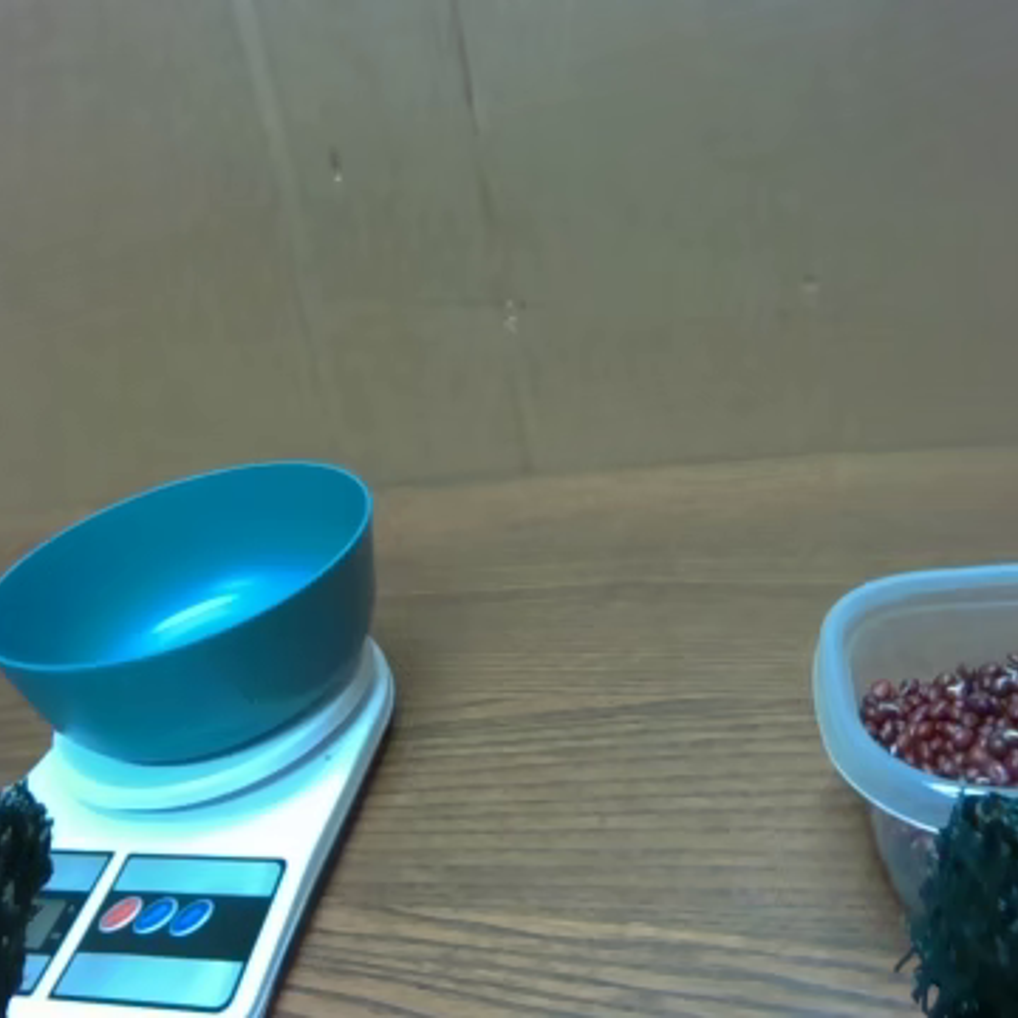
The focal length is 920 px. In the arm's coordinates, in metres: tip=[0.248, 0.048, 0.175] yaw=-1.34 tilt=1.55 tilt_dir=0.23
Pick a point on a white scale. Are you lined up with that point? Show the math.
White scale: at (193, 844)
Spot straight below the gripper: below the image
Offset right in the image ≈ -0.146 m
Offset up in the image ≈ 0.185 m
Image right, in the arm's axes = (cos(yaw), sin(yaw)) = (cos(-1.34), sin(-1.34)) = (0.229, -0.973)
Image up, in the arm's axes = (-sin(yaw), cos(yaw)) = (0.973, 0.229)
Move = offset right · image right + offset up · image up = -0.146 · (0.229, -0.973) + 0.185 · (0.973, 0.229) = (0.147, 0.184) m
New position = tip + move = (0.248, 0.048) + (0.147, 0.184) = (0.395, 0.232) m
Distance to move = √(0.147² + 0.184²) = 0.236 m
Lined up (within 0.02 m)? 0.236 ≥ 0.02, so no
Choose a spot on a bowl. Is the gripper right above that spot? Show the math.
Bowl: at (241, 634)
Spot straight below the gripper: below the image
Offset right in the image ≈ -0.109 m
Offset up in the image ≈ 0.204 m
Image right, in the arm's axes = (cos(yaw), sin(yaw)) = (cos(-1.34), sin(-1.34)) = (0.229, -0.973)
Image up, in the arm's axes = (-sin(yaw), cos(yaw)) = (0.973, 0.229)
Move = offset right · image right + offset up · image up = -0.109 · (0.229, -0.973) + 0.204 · (0.973, 0.229) = (0.174, 0.153) m
New position = tip + move = (0.248, 0.048) + (0.174, 0.153) = (0.422, 0.201) m
Distance to move = √(0.174² + 0.153²) = 0.232 m
Lined up (within 0.02 m)? 0.232 ≥ 0.02, so no
